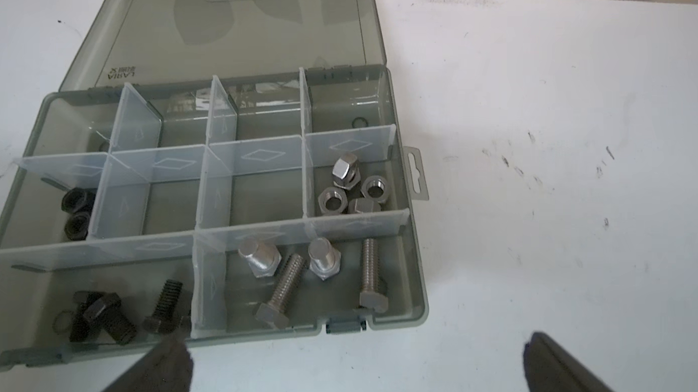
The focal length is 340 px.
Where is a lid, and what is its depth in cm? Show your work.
Pixel: (240, 18)
Opposite edges: (90, 29), (375, 6)
Apparent size = √((375 − 90)² + (29 − 6)²) = 286 px
True size ≈ 32.8 cm
Distance = focal length × true size / apparent size = 340 × 32.8 / 286 = 39.0 cm
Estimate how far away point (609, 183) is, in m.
0.302
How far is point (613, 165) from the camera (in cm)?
31.0
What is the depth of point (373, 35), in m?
0.383
